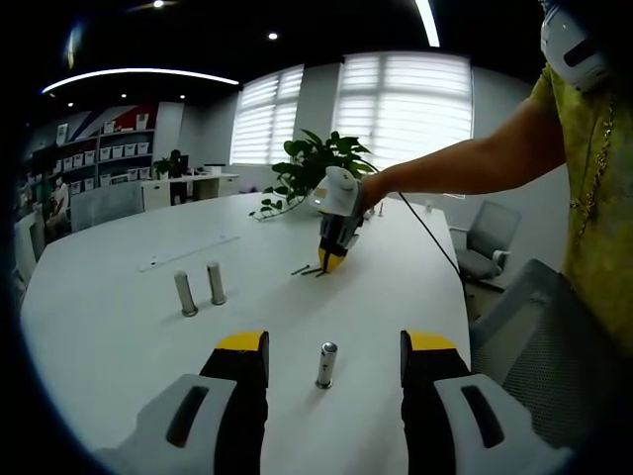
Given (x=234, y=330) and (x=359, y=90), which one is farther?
(x=359, y=90)

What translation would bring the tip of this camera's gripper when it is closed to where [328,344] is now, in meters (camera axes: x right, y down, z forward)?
(-0.006, 0.028, 0.044)

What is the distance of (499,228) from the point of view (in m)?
1.30

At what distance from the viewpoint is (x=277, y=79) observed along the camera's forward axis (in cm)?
274.7

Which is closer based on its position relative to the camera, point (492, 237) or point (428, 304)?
point (428, 304)

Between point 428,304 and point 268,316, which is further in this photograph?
point 428,304

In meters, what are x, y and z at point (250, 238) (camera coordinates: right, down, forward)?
(-0.220, -0.006, 0.538)

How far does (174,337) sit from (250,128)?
400.2 cm

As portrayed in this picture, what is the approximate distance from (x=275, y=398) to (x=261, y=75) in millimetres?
4389

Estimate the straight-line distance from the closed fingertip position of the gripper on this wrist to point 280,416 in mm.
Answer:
117

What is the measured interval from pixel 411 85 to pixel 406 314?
8.558ft

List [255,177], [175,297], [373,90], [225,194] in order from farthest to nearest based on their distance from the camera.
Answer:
[255,177] > [225,194] > [373,90] > [175,297]

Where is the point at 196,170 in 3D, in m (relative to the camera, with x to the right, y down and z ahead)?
(-2.330, -1.209, 2.896)

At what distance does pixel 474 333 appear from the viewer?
26.2 centimetres

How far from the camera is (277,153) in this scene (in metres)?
3.07

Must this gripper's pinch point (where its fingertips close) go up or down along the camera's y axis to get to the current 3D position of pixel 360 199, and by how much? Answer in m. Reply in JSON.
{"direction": "up", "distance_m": 0.129}

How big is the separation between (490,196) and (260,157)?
11.278 ft

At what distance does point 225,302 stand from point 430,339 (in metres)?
0.29

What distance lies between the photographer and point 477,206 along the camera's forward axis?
71.15 inches

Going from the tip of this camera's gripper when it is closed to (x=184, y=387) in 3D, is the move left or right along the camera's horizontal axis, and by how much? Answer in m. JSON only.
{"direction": "left", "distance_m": 0.056}

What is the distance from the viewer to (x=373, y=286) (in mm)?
386

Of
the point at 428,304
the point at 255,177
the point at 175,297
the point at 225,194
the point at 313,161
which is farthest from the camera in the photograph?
the point at 255,177

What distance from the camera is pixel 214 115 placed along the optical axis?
3706mm

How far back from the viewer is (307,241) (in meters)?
0.56

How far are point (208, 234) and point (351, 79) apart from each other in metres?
2.74

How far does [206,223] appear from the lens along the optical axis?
62.2 cm

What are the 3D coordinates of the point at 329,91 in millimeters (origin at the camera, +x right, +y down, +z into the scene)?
(-27, -2034, 2319)
